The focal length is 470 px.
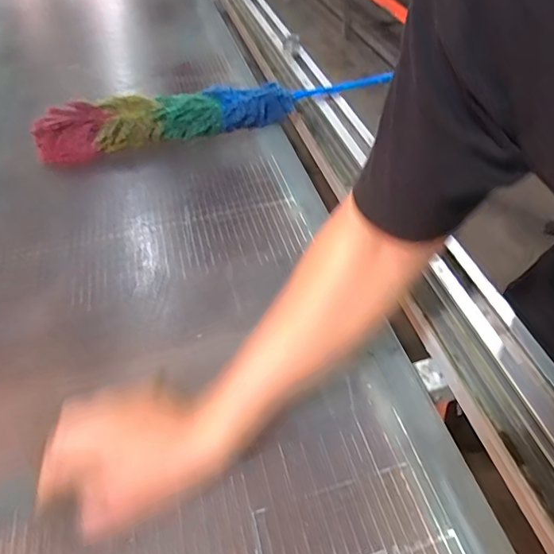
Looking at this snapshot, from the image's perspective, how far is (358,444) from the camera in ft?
1.440

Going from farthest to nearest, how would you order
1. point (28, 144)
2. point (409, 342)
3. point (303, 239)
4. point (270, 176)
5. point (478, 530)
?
point (28, 144), point (270, 176), point (303, 239), point (409, 342), point (478, 530)

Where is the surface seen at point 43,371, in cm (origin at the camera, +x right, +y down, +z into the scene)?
(-24.6, 10.1, 51.4)

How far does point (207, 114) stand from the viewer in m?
0.859

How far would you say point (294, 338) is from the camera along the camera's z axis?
1.299 feet

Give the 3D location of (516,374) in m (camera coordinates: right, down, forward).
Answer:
(0.247, 0.101, 0.466)

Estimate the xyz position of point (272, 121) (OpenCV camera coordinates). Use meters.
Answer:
(-0.007, -0.295, 0.911)

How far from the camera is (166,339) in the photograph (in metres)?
0.555

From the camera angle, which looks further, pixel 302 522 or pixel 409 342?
pixel 409 342

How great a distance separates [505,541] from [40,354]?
0.493 m

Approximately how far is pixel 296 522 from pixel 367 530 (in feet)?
0.200

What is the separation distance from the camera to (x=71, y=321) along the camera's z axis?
57.2cm

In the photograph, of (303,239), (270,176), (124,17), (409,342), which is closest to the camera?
(409,342)

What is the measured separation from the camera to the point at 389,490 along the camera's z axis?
0.405 metres

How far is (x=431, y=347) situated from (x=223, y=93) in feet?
1.937

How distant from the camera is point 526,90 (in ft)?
0.769

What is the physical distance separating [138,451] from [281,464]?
0.418ft

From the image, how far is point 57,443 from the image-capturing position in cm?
41.1

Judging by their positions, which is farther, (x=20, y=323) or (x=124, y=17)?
(x=124, y=17)

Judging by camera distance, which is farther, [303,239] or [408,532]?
[303,239]

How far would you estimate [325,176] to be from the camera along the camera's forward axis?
0.819 m

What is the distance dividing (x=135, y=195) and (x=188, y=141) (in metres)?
0.162

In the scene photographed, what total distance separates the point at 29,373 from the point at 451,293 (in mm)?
469
